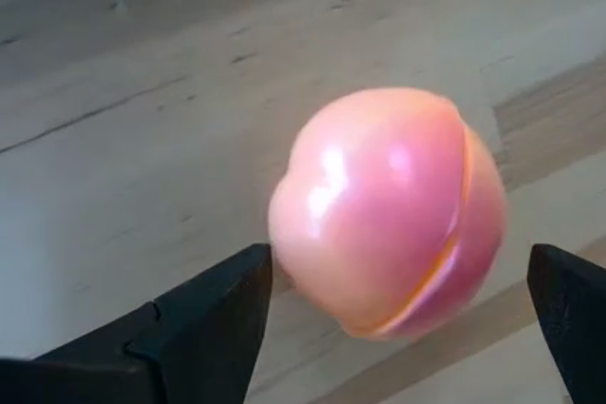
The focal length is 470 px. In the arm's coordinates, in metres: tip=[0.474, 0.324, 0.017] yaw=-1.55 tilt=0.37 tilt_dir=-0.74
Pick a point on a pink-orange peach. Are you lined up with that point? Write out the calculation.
Pink-orange peach: pixel (387, 212)
Where the gripper would land: (411, 268)
Error right in the image ≈ -0.010 m
Error up in the image ≈ 0.015 m
Image right, in the arm's axes = (cos(yaw), sin(yaw)) = (cos(-1.55), sin(-1.55)) = (0.021, -1.000)
Image up, in the arm's axes = (-sin(yaw), cos(yaw)) = (1.000, 0.021)
Move = error right × image right + error up × image up = -0.010 × (0.021, -1.000) + 0.015 × (1.000, 0.021) = (0.015, 0.010) m
Goal = tip + move = (0.474, 0.324) + (0.015, 0.010) = (0.489, 0.334) m
Length of the move = √(0.015² + 0.010²) = 0.018 m
Lined up (within 0.02 m)? 0.018 < 0.02, so yes
